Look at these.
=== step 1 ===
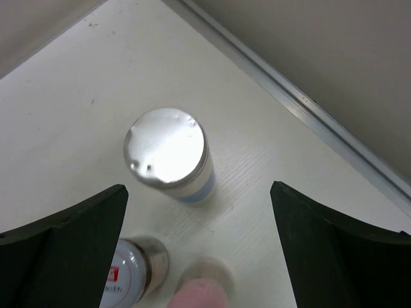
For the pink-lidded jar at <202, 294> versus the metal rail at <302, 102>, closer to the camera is the pink-lidded jar.
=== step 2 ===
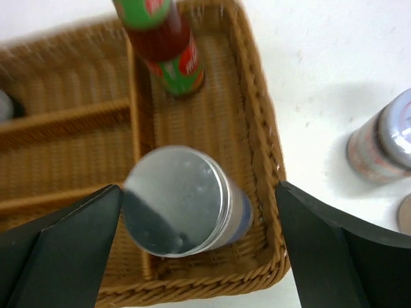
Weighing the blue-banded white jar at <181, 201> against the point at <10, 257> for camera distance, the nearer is the point at <10, 257>.
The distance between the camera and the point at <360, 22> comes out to 31.3 cm.
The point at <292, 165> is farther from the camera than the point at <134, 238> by 15.2 cm.
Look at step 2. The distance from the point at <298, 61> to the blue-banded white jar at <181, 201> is 25.2 cm.
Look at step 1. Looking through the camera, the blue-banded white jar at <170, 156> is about 16.6 cm away.
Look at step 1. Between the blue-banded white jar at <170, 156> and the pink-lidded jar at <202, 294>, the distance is 10.4 cm.
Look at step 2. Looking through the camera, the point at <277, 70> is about 31.7 cm away.
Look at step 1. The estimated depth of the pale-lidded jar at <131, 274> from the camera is 20.1 cm.
